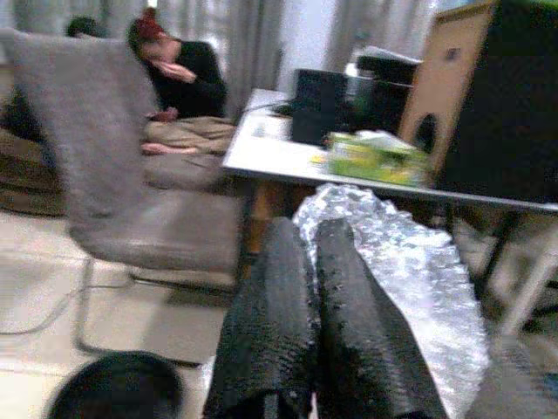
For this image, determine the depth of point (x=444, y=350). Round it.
Around 10 cm.
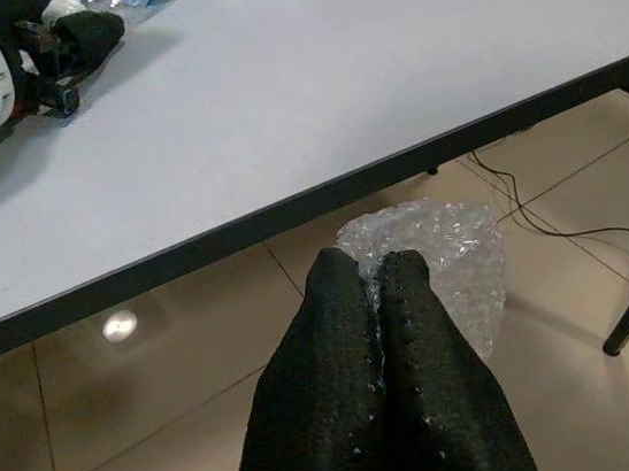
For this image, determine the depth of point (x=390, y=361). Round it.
Around 7 cm.
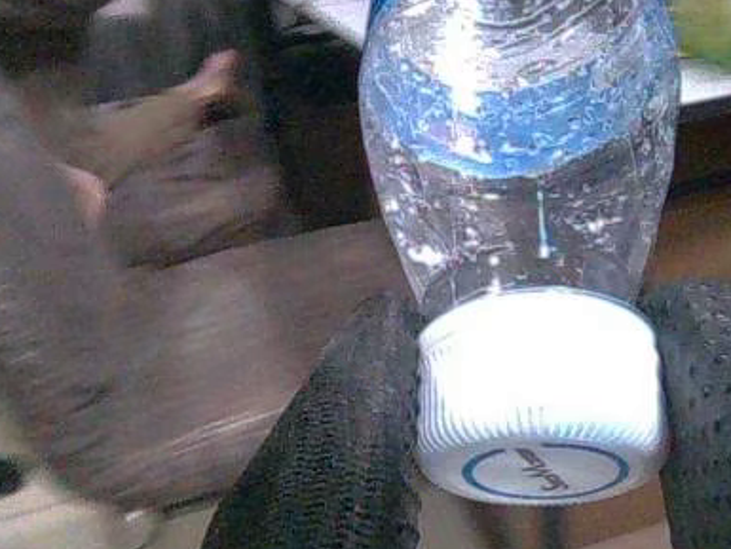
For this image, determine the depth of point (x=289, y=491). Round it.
Around 7 cm.
